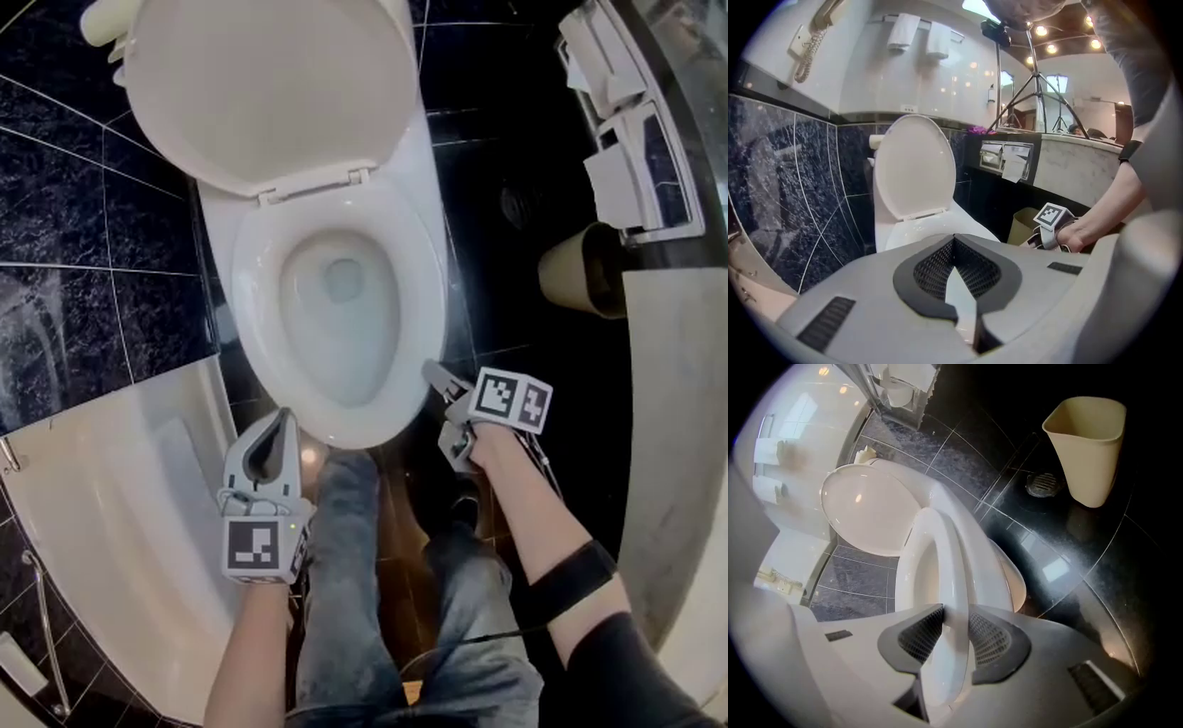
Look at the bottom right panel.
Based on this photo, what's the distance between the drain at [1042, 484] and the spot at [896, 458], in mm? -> approximately 728 mm
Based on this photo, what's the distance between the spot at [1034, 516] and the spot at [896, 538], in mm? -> approximately 615 mm
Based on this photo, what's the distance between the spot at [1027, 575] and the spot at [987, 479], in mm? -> approximately 611 mm
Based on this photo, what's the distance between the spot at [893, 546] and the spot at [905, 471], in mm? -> approximately 307 mm
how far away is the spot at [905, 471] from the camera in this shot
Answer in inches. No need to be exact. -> approximately 13 in
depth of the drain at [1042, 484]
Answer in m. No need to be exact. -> approximately 0.39 m
